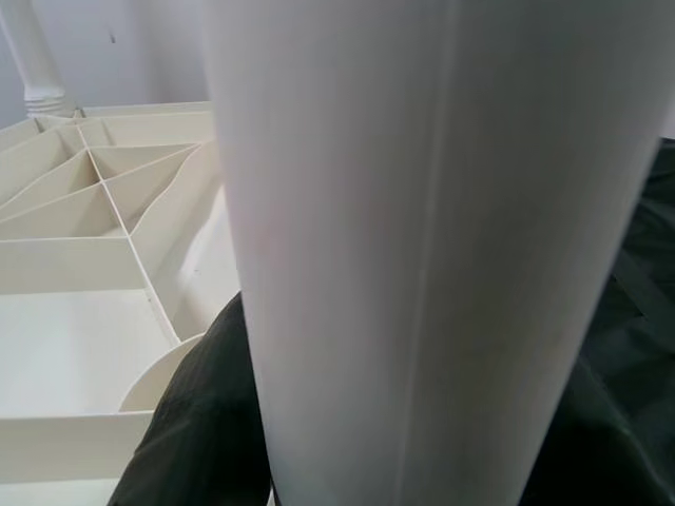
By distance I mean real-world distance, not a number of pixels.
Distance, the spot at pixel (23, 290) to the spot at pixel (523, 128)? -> 256 mm
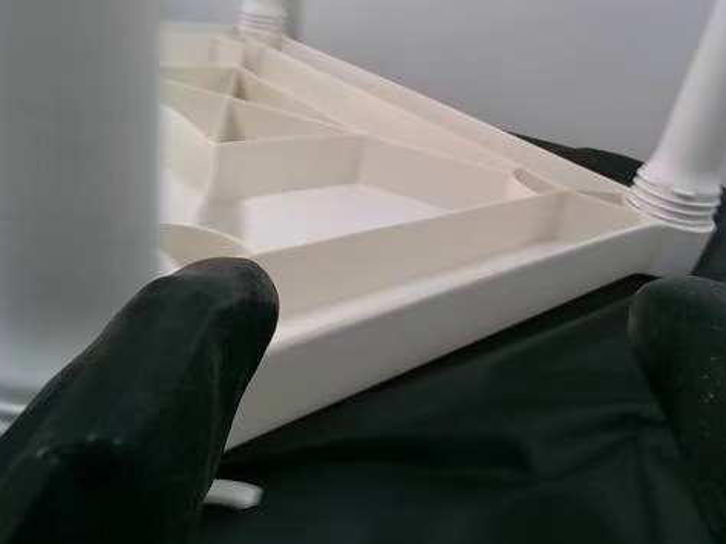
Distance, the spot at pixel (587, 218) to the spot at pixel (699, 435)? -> 316 mm
